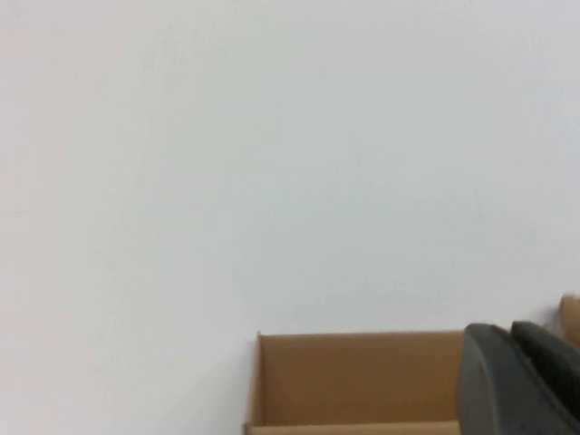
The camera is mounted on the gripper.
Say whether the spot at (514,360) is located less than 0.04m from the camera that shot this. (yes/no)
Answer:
no
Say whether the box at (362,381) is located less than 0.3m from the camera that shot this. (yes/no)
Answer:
no
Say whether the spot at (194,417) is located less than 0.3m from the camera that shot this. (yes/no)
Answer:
no
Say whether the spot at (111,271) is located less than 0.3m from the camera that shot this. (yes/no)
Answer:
no
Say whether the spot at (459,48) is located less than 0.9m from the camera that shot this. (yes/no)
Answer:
yes
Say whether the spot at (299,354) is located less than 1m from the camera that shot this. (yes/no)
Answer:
yes
